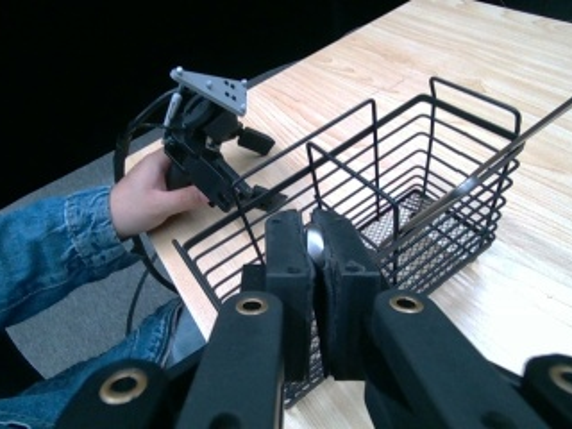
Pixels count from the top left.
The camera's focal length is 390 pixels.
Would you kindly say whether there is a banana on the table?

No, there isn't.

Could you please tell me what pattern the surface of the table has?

Light wood grain

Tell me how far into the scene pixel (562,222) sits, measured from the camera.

Approx. 0.335 metres.

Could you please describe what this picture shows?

A black gripper holds a thin metal object over a black wire basket on a wooden table, while a person in a denim sleeve holds a black device beside it.

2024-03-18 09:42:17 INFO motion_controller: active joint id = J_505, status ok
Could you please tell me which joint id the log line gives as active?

J_505

